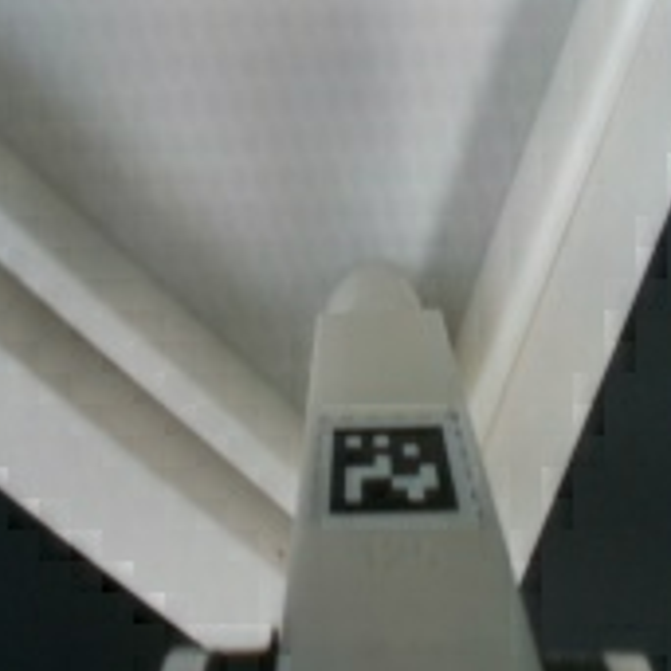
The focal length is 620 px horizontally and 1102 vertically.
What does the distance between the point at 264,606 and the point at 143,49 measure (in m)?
0.090

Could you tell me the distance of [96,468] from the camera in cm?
16.0

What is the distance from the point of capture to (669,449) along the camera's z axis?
0.623 ft

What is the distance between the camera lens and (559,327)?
0.507 ft

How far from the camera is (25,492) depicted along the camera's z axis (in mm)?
160

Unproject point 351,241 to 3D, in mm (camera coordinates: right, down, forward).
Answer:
(5, -15, 179)

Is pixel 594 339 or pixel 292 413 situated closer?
pixel 594 339

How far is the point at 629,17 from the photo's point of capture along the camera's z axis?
0.469 feet

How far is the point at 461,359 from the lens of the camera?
175 mm

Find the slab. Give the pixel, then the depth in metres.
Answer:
(190, 92), 0.172 metres

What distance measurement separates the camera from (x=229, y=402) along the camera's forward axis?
0.165 m

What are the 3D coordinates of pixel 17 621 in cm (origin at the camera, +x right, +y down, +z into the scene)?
(-10.0, 5.1, 19.8)

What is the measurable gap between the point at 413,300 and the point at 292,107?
0.046 meters

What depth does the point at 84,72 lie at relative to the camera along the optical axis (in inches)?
6.74

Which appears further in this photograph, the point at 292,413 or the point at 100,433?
the point at 292,413

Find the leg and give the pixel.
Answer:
[406,582]

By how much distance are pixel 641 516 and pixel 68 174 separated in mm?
181

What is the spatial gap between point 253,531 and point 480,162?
8.5 centimetres

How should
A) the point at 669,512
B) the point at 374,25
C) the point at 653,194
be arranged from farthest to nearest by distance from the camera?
the point at 669,512
the point at 374,25
the point at 653,194
